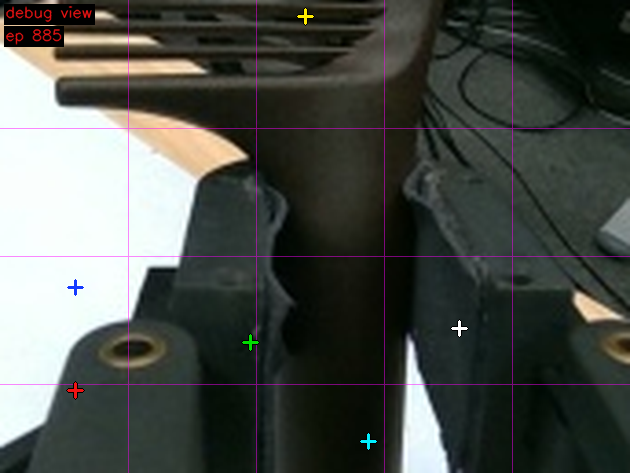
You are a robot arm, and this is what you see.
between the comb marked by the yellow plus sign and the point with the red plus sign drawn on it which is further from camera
the comb marked by the yellow plus sign

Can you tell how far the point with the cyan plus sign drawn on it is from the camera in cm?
10.8 centimetres

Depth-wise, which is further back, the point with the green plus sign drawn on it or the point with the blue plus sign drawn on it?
the point with the blue plus sign drawn on it

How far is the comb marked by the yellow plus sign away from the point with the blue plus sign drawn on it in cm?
28.3 centimetres

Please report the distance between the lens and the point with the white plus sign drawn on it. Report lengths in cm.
8.2 centimetres

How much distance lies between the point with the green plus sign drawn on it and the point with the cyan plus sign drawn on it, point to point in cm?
3.8 centimetres

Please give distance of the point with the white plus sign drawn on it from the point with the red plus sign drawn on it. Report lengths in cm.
3.8 centimetres

